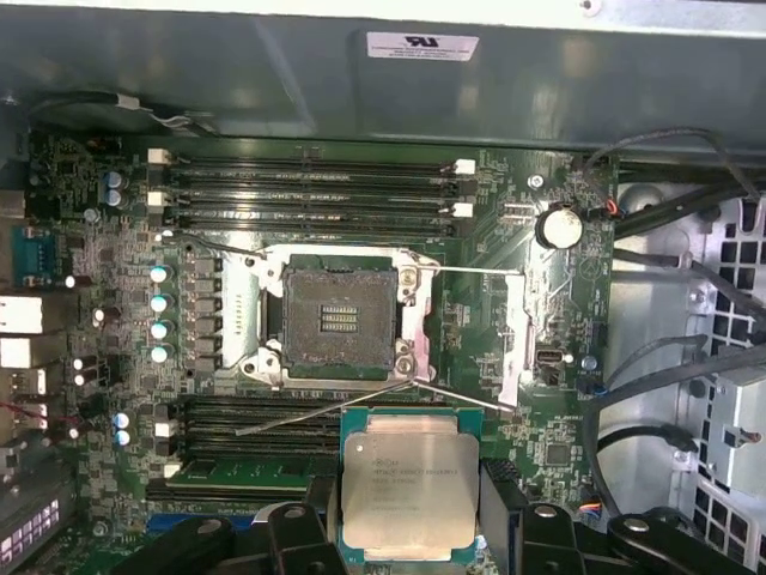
A grasp on the dark square socket at x=339, y=319 requires a jaw opening of about 2.3 inches.
Comparing the dark square socket at x=339, y=319 with the cpu at x=407, y=484, the nearer to the camera is the cpu.
